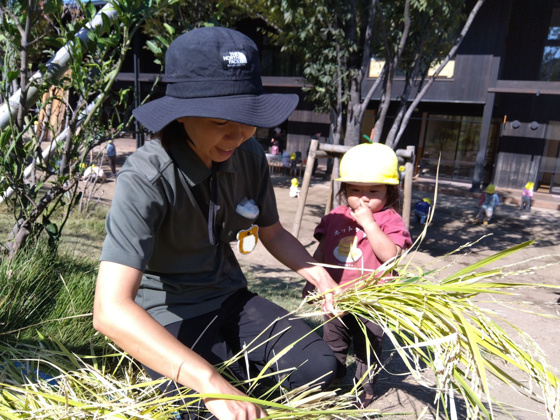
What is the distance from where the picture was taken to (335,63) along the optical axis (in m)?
6.55

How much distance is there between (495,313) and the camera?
160 centimetres

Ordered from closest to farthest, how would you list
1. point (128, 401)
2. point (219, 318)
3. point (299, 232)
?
1. point (128, 401)
2. point (219, 318)
3. point (299, 232)

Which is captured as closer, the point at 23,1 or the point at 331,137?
the point at 23,1

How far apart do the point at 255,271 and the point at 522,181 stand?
1101cm

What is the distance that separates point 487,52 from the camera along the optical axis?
490 inches

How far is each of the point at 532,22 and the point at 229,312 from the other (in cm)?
1400

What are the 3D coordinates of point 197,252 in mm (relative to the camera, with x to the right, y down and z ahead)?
(-321, 167, 1774)

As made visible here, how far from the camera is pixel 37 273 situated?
2434mm

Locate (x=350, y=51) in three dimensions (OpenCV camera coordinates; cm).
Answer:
(98, -221, 632)

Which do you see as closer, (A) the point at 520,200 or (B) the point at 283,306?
(B) the point at 283,306

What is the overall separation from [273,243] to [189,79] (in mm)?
913

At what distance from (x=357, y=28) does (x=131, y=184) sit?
18.8 ft

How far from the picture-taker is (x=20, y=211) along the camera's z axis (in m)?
2.83

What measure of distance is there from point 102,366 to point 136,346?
68 cm

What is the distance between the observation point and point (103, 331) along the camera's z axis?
133 centimetres

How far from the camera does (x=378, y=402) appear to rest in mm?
2293

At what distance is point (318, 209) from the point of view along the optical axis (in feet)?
31.1

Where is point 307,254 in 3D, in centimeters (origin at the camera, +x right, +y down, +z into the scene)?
(13, 21, 212)

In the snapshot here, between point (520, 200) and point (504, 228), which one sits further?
point (520, 200)

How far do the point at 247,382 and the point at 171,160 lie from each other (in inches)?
32.7

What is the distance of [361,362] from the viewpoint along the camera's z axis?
7.34 ft

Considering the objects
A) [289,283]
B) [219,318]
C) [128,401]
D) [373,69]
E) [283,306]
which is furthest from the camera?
[373,69]
